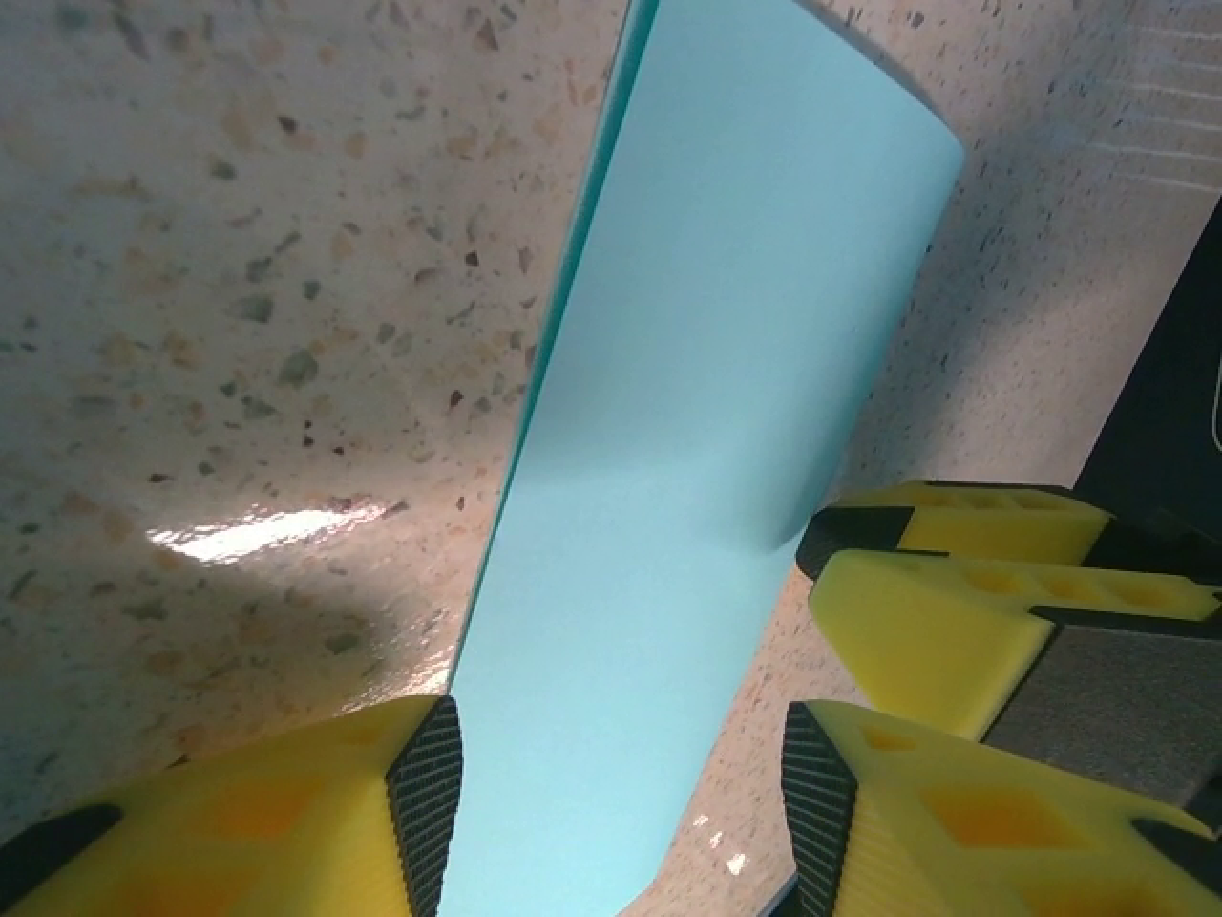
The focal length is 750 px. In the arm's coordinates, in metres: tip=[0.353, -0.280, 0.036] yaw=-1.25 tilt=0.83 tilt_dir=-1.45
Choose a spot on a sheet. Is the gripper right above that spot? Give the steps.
Sheet: pixel (707, 440)
Where the gripper would land: (497, 628)
Error right in the picture ≈ 0.046 m
Error up in the picture ≈ 0.011 m
Picture right, in the arm's axes = (cos(yaw), sin(yaw)) = (cos(-1.25), sin(-1.25)) = (0.315, -0.949)
Picture up, in the arm's axes = (-sin(yaw), cos(yaw)) = (0.949, 0.315)
Move = error right × picture right + error up × picture up = 0.046 × (0.315, -0.949) + 0.011 × (0.949, 0.315) = (0.025, -0.040) m
New position = tip + move = (0.353, -0.280) + (0.025, -0.040) = (0.378, -0.320) m
Distance to move = √(0.025² + (-0.040)²) = 0.047 m
Lined up (within 0.02 m)? 0.047 ≥ 0.02, so no
